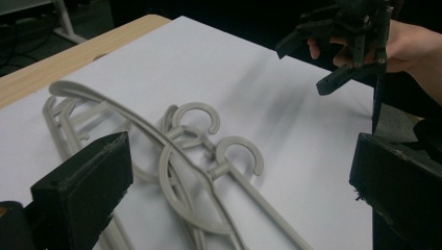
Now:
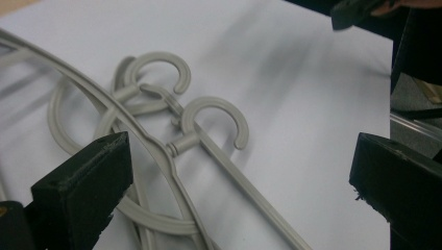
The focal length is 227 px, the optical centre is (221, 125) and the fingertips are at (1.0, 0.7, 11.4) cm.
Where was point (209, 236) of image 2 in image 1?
[241, 236]
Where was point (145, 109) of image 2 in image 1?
[186, 145]
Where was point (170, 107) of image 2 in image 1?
[203, 143]
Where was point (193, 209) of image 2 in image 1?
[229, 216]
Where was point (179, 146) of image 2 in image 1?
[217, 172]
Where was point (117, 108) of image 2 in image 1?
[171, 145]
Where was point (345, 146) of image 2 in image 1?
[337, 173]
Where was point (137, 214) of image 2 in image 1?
[192, 218]
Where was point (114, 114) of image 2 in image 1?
[169, 149]
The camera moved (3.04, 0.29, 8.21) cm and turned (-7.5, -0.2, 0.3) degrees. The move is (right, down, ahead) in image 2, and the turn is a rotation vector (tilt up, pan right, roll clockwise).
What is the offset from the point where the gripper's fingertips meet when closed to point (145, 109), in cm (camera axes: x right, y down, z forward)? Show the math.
Same point in image 1: (186, 145)
Lens distortion: small
Corrected for the turn = (186, 145) rotated by (7.5, 0.2, -0.3) degrees = (187, 115)
Shift in x = 187 - 145 = 42 px
Pixels from centre = 187 - 221 = -34 px
Depth = (focal length · move right - pixels from centre · move ahead) / shift = (227 · 3.04 - (-34) · 8.21) / 42 = (690.08 - (-279.14)) / 42 = 969.22 / 42 = 23.1 cm
Right of the camera = (x - centre x) · depth / focal length = (145 - 221) · 23.1 / 227 = -7.7 cm
Down from the camera = (y - centre y) · depth / focal length = (109 - 125) · 23.1 / 227 = -1.6 cm
From the fingertips = (right, down, depth) - fingertips = (-7.7, -1.6, 23.1) - (1.0, 0.7, 11.4) = (-8.7, -2.3, 11.7) cm
Between the fingers? no
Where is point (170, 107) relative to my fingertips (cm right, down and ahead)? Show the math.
Same point in image 1: (203, 143)
Lens distortion: small
Corrected for the turn = (203, 143) rotated by (7.5, 0.2, -0.3) degrees = (204, 113)
Shift in x = 204 - 170 = 34 px
Pixels from centre = 204 - 221 = -17 px
Depth = (focal length · move right - pixels from centre · move ahead) / shift = (227 · 3.04 - (-17) · 8.21) / 34 = (690.08 - (-139.57)) / 34 = 829.65 / 34 = 24.4 cm
Right of the camera = (x - centre x) · depth / focal length = (170 - 221) · 24.4 / 227 = -5.5 cm
Down from the camera = (y - centre y) · depth / focal length = (107 - 125) · 24.4 / 227 = -1.9 cm
From the fingertips = (right, down, depth) - fingertips = (-5.5, -1.9, 24.4) - (1.0, 0.7, 11.4) = (-6.5, -2.6, 13.0) cm
Between the fingers? no
